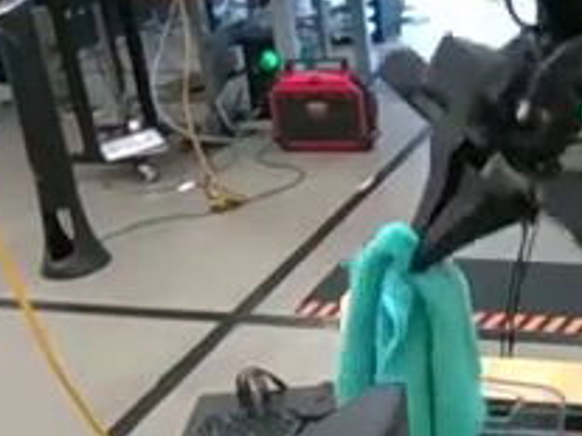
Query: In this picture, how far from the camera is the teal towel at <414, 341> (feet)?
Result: approximately 1.8 feet
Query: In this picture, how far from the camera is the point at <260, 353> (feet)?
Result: approximately 10.1 feet
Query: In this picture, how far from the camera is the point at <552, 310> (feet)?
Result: approximately 9.3 feet
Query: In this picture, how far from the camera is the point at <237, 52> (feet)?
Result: approximately 19.5 feet
